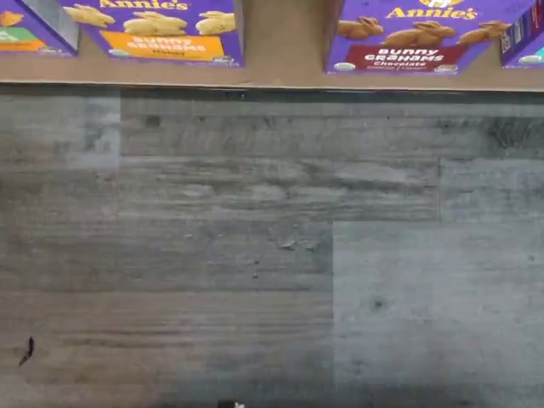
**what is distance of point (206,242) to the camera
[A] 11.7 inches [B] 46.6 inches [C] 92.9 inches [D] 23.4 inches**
[D] 23.4 inches

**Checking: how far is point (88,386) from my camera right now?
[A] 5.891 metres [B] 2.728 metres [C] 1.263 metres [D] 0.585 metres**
[D] 0.585 metres

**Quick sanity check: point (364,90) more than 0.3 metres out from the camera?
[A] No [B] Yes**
[B] Yes

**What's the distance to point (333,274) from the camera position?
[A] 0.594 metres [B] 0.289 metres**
[A] 0.594 metres

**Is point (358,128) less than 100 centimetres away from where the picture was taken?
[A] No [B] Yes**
[B] Yes

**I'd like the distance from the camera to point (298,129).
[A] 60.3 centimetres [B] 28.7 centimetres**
[A] 60.3 centimetres

